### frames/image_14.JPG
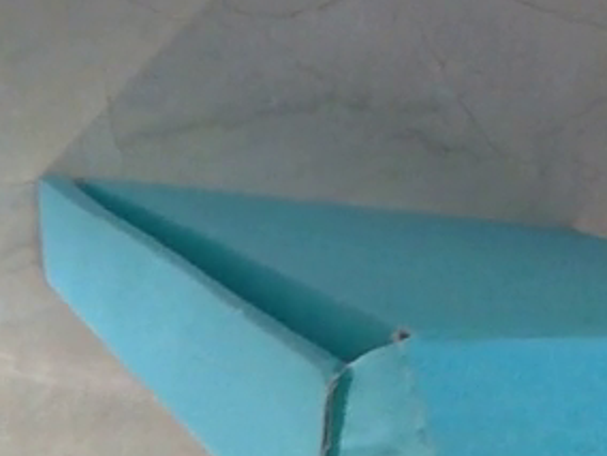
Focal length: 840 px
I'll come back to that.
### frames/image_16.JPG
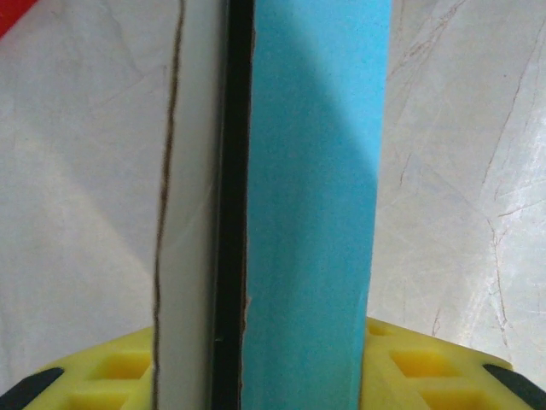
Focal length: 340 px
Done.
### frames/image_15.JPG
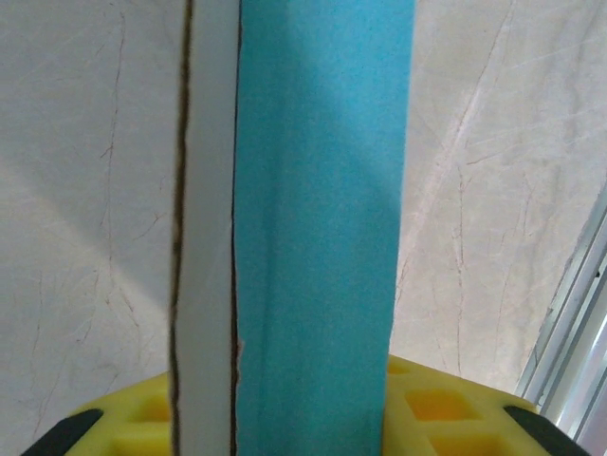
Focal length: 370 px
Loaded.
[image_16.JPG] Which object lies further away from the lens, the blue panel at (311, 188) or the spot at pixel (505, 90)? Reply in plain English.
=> The spot at pixel (505, 90) is more distant.
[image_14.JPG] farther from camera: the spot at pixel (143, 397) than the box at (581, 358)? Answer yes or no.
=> yes
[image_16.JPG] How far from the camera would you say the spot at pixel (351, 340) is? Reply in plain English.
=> Around 6.2 cm.
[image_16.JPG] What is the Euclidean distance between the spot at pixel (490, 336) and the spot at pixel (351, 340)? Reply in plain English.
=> About 15.4 cm apart.
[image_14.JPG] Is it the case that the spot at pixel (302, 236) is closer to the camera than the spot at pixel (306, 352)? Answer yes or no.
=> no
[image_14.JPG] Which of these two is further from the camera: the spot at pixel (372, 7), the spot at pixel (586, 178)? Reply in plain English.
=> I think the spot at pixel (586, 178).
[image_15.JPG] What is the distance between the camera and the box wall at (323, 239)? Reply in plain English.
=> Close to 5.4 cm.
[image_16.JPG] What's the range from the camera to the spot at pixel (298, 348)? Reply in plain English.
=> 6.0 cm or so.
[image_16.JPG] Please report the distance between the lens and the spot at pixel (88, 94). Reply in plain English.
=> Around 21.2 cm.
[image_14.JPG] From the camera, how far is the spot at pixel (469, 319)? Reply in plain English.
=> I'd estimate 12.2 cm.
